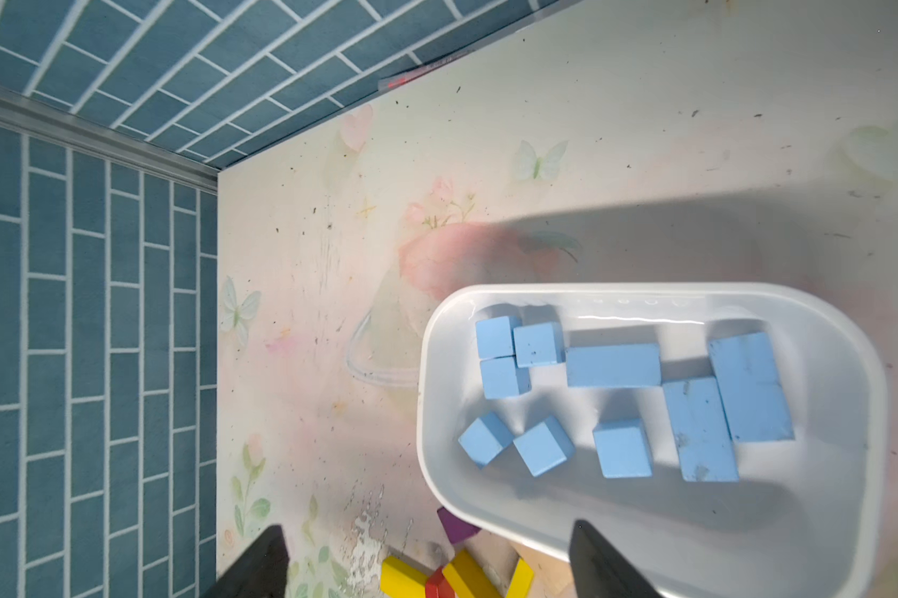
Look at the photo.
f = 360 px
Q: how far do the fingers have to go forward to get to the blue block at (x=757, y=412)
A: 4 in
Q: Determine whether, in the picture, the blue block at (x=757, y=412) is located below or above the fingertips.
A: above
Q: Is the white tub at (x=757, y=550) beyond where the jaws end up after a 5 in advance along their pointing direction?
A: no
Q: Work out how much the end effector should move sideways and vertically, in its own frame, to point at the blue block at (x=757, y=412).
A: right 8 in, down 2 in
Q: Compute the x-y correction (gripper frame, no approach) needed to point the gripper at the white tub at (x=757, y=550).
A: right 8 in, down 5 in
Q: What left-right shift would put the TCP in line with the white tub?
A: right 8 in
